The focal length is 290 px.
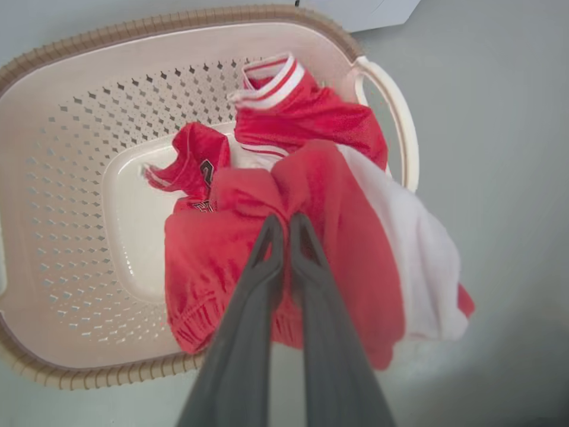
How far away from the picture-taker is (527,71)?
1.326 ft

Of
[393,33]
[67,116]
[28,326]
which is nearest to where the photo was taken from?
[28,326]

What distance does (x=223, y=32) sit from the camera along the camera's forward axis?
22.5 cm

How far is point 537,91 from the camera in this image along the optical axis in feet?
1.311

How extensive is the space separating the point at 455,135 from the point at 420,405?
0.348 meters

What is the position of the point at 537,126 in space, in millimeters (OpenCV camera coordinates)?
(361, -124, 392)

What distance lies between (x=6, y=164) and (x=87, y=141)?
7.7cm

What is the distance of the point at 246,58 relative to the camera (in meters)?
0.256

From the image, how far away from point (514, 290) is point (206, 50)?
447mm

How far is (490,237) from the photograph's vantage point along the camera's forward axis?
37.0cm

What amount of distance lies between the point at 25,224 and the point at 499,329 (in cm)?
50.3

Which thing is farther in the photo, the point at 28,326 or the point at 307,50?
the point at 307,50

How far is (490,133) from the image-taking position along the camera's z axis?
0.389 meters

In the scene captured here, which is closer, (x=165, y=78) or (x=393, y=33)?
(x=165, y=78)

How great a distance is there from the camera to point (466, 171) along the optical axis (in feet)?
1.250

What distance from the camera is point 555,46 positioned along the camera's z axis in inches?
16.19

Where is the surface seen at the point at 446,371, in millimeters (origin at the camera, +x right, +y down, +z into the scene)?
(197, 193, 349)

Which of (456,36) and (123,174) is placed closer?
(123,174)

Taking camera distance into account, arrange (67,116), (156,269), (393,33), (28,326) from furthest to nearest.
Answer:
(393,33) > (156,269) > (67,116) > (28,326)

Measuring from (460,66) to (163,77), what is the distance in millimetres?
401

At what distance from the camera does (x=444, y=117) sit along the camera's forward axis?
0.391 metres

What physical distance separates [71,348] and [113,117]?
200 mm

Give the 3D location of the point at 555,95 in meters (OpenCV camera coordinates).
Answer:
(0.399, -0.173, 0.399)
